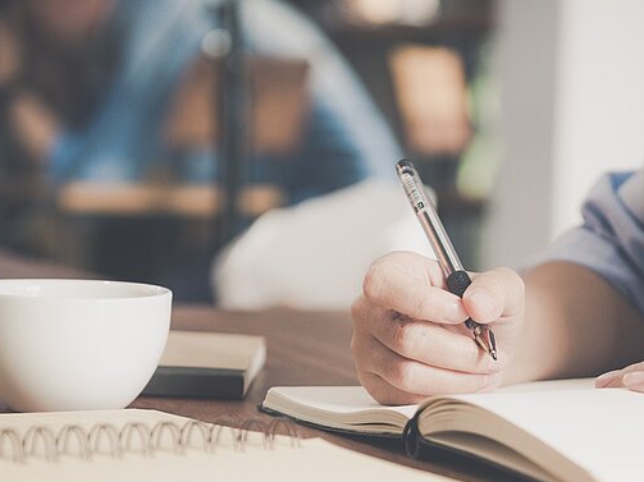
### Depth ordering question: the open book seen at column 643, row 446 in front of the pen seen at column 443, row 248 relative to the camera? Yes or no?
Yes.

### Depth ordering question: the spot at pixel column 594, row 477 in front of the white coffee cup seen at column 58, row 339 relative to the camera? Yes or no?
Yes.

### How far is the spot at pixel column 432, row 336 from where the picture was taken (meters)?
0.91 m.

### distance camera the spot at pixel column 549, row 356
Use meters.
Around 1.07 m.

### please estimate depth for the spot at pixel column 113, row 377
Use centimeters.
87 cm, roughly.

